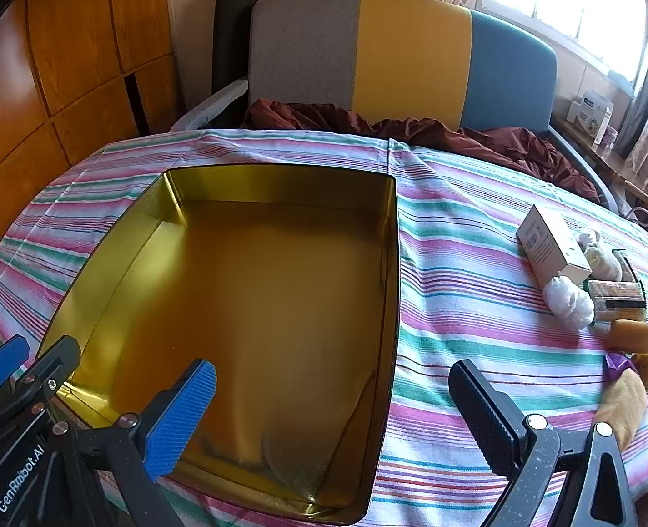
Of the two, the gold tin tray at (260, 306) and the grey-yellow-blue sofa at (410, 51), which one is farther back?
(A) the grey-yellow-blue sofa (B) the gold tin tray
A
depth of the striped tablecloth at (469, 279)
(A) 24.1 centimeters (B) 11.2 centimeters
A
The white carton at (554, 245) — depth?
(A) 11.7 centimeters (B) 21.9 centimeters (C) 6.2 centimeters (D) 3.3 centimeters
B
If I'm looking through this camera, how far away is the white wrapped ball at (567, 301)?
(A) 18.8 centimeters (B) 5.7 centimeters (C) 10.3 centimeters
A
